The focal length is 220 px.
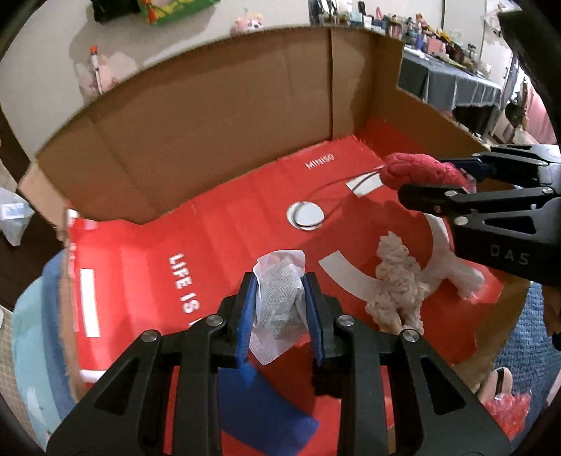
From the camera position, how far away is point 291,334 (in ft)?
0.335

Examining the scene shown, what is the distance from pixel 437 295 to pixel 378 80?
0.231 metres

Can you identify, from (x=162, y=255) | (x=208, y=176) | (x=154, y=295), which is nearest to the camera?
(x=154, y=295)

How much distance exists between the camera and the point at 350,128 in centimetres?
23.6

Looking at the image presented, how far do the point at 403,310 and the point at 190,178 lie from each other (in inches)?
8.12

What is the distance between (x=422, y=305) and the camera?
0.129m

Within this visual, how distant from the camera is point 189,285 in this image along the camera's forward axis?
159mm

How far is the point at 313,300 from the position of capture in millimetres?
89

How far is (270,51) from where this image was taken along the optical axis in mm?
133

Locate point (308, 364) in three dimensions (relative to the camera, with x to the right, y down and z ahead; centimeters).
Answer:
(2.0, 9.1, 11.8)

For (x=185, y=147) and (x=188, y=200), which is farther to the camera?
(x=188, y=200)

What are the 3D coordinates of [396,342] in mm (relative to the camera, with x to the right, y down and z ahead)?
(46, 46, 65)

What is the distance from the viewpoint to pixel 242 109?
0.545ft

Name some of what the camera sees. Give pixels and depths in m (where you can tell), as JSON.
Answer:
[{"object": "big open brown cardboard box", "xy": [217, 116], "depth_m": 0.160}, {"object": "crumpled white mesh pouch", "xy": [280, 301]}]

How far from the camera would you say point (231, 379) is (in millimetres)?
108

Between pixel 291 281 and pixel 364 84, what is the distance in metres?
0.223

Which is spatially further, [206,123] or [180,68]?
[206,123]

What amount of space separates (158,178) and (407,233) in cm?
22.9
